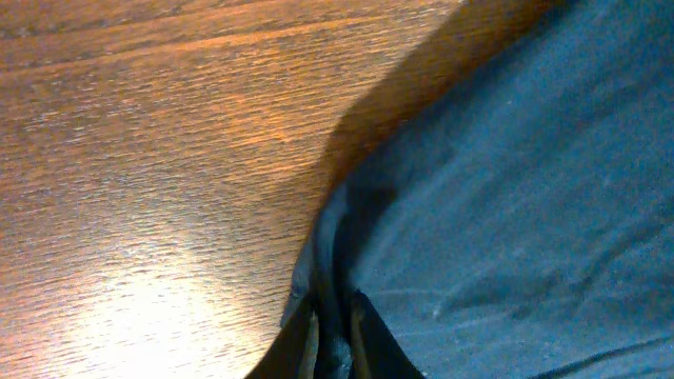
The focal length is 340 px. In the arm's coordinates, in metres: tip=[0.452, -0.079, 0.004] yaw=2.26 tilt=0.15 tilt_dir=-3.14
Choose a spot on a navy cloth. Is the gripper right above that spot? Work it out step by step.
Navy cloth: at (495, 226)
Going straight down, the gripper lands at: (334, 311)
Gap right in the picture ≈ 0.048 m
Gap up in the picture ≈ 0.020 m
Picture right, in the arm's axes = (cos(yaw), sin(yaw)) = (cos(2.26), sin(2.26)) = (-0.636, 0.772)
Picture up, in the arm's axes = (-sin(yaw), cos(yaw)) = (-0.772, -0.636)
Move = gap right × picture right + gap up × picture up = 0.048 × (-0.636, 0.772) + 0.020 × (-0.772, -0.636) = (-0.046, 0.024) m
Goal = tip + move = (0.452, -0.079) + (-0.046, 0.024) = (0.406, -0.055) m
Length of the move = √((-0.046)² + 0.024²) = 0.052 m
Lined up (within 0.02 m)? 0.052 ≥ 0.02, so no
